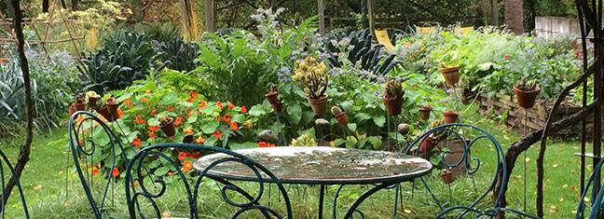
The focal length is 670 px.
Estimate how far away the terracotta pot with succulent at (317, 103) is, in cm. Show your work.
Edge pixels: (323, 95), (323, 114)
Actual size ≈ 10.8 cm
Size in the image = 114 - 95 = 19 px
Distance from the camera = focal length · actual size / size in the image = 670 · 10.8 / 19 = 380.8 cm
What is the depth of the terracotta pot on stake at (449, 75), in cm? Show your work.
Edge pixels: (439, 71), (459, 71)
Actual size ≈ 10.6 cm
Size in the image = 459 - 439 = 20 px
Distance from the camera = focal length · actual size / size in the image = 670 · 10.6 / 20 = 355.1 cm
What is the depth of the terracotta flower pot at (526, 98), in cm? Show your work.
Edge pixels: (513, 89), (540, 89)
Actual size ≈ 13.0 cm
Size in the image = 540 - 513 = 27 px
Distance from the camera = focal length · actual size / size in the image = 670 · 13.0 / 27 = 322.6 cm
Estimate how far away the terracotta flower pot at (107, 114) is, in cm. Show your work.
Edge pixels: (95, 109), (117, 109)
Actual size ≈ 12.3 cm
Size in the image = 117 - 95 = 22 px
Distance from the camera = focal length · actual size / size in the image = 670 · 12.3 / 22 = 374.6 cm
